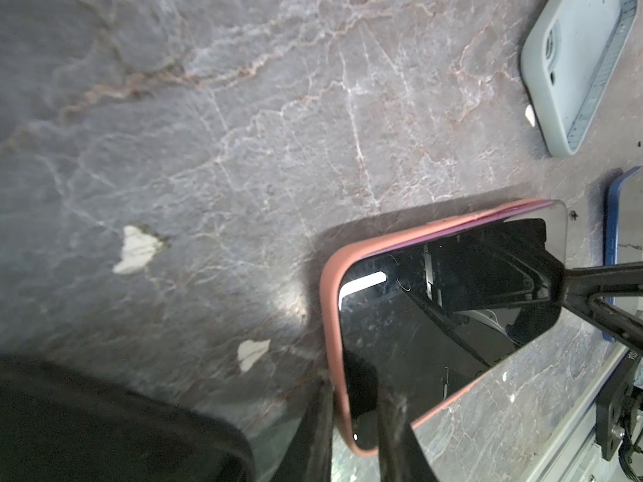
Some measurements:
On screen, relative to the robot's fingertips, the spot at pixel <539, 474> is lower.
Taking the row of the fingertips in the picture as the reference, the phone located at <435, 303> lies above it.
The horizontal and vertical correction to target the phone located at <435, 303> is 1.3 in right and 0.7 in up.
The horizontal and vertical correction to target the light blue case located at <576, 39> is 5.7 in right and 4.6 in up.
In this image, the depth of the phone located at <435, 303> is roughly 4.2 in.
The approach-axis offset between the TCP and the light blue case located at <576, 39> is 5.6 in.
